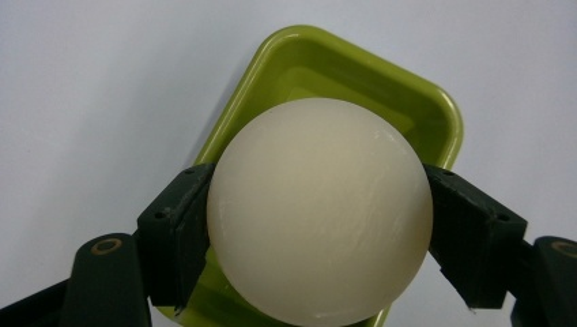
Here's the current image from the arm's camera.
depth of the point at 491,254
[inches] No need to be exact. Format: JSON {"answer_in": 3}
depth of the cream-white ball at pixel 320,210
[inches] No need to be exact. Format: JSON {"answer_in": 3}
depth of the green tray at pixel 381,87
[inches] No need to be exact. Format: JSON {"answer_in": 5}
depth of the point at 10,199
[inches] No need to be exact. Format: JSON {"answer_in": 6}
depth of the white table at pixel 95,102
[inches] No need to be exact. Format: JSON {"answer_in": 6}
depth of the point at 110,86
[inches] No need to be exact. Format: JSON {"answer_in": 6}
